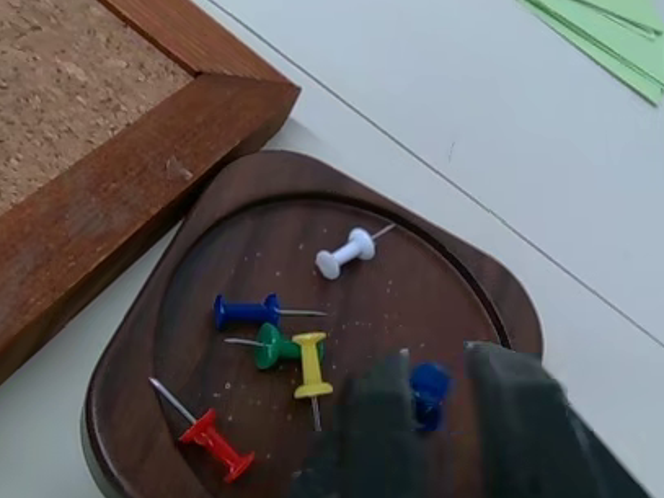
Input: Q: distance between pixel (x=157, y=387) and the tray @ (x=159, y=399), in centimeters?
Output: Approx. 0.2 cm
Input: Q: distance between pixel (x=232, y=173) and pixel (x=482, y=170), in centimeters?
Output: Approx. 9.7 cm
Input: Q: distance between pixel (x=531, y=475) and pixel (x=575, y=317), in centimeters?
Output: Approx. 14.8 cm
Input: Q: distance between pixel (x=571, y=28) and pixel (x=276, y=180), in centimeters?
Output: Approx. 20.3 cm
